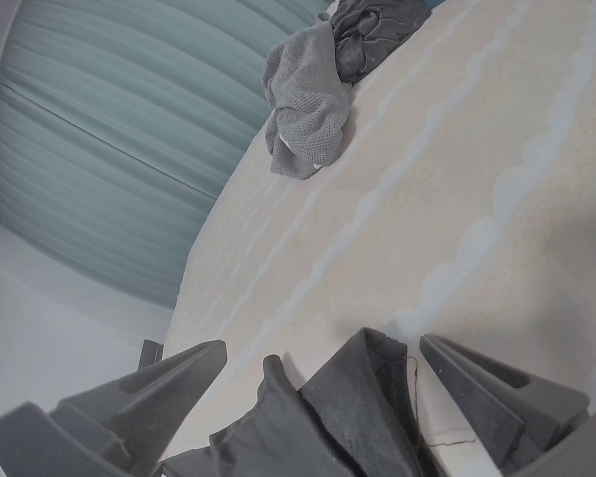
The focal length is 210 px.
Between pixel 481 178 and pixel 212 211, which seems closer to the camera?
pixel 481 178

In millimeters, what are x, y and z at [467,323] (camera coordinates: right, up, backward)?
(69, -36, -68)

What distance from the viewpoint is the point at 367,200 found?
14.8 centimetres

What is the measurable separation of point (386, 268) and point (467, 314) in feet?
0.17

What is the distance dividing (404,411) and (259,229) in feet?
0.94

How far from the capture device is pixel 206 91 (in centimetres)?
109.3

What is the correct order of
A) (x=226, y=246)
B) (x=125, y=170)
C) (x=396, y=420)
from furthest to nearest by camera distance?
(x=125, y=170) → (x=226, y=246) → (x=396, y=420)

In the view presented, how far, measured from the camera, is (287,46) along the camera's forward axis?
20.6 cm

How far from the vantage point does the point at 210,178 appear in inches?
57.12

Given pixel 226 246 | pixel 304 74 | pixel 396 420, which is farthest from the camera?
pixel 226 246

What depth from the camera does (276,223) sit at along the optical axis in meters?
0.27

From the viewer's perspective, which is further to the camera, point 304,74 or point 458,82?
point 304,74

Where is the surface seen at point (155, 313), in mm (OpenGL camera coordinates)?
(-1639, -851, -2113)

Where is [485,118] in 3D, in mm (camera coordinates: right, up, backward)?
(108, 70, -85)

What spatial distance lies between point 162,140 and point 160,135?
0.138ft

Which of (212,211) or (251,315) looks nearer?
(251,315)

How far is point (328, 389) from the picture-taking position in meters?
0.10

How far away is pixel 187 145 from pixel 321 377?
1.56 m

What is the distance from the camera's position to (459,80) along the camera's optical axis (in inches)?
4.24

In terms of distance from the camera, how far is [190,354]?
7.6cm

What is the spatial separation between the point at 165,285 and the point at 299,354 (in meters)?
2.40

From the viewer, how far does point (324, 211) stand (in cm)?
19.2

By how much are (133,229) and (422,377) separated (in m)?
2.11
